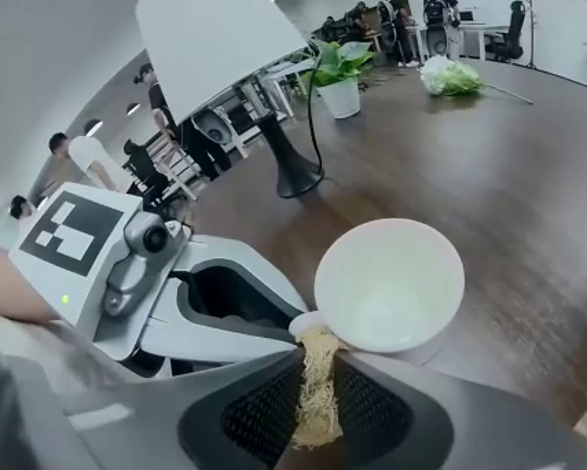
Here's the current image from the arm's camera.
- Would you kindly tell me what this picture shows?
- A gripper holds a tan, stringy clump beside a white cup on a brown table, with a second gripper-like device, a lamp, a potted plant and people in the background.
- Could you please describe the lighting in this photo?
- Bright indoor lighting
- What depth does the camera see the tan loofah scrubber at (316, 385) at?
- About 10.2 cm.
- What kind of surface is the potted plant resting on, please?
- A brown wooden tabletop
